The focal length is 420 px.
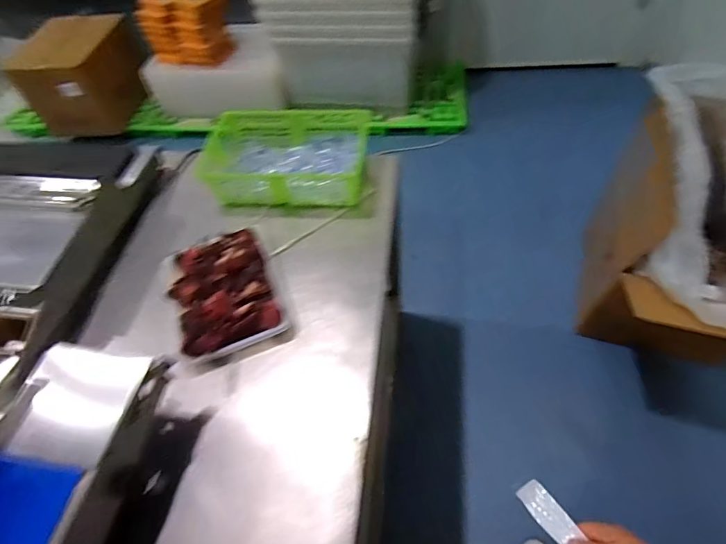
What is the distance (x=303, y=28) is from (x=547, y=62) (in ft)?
4.12

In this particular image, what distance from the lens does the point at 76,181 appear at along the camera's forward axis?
829 mm

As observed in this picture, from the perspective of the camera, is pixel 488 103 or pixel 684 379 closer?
pixel 684 379

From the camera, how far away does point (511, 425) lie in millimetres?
1251

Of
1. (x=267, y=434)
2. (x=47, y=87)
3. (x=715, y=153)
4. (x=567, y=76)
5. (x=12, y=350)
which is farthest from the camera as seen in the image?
(x=567, y=76)

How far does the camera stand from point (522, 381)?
50.46 inches

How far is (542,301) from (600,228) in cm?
26.5

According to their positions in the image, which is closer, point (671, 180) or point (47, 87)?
point (671, 180)

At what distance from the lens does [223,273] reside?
74.7cm

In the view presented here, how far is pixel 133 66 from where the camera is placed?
6.409 feet

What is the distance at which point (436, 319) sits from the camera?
134.4 centimetres

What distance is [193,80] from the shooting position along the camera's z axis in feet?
6.49

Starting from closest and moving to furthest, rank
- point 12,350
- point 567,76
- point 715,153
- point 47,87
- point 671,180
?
point 12,350
point 671,180
point 715,153
point 47,87
point 567,76

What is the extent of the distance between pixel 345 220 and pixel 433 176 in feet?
2.14

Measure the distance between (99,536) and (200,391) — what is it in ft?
0.72

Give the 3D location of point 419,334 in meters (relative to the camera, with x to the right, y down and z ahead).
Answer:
(0.178, 0.197, 1.327)

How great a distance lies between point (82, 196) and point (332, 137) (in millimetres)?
523

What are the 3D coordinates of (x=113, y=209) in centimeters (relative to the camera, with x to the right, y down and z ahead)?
(-49.1, -12.2, 83.2)

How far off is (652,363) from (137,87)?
2.37m

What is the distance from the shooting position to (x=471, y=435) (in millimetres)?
1248

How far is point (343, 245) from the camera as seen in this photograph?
849 mm

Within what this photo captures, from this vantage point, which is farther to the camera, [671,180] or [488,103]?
[488,103]

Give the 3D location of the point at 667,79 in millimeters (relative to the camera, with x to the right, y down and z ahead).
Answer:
(806, -510, 1119)
